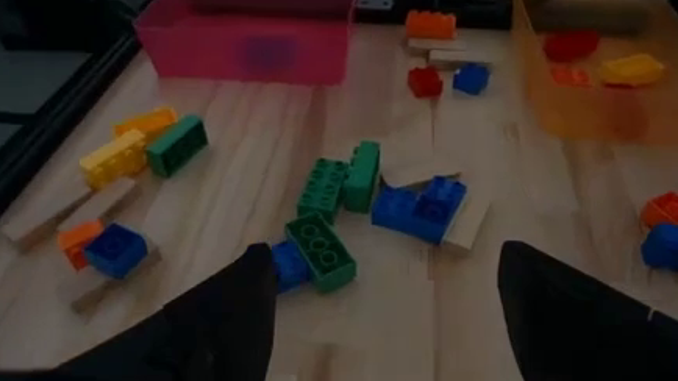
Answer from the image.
Q: Would you say the long wooden block at (108,199) or the small blue block at (116,252) is closer to the gripper's fingertips?
A: the small blue block
Q: Tell me, which is closer to the gripper's fingertips: the plain wooden block at (28,227) or the blue brick at (289,261)?
A: the blue brick
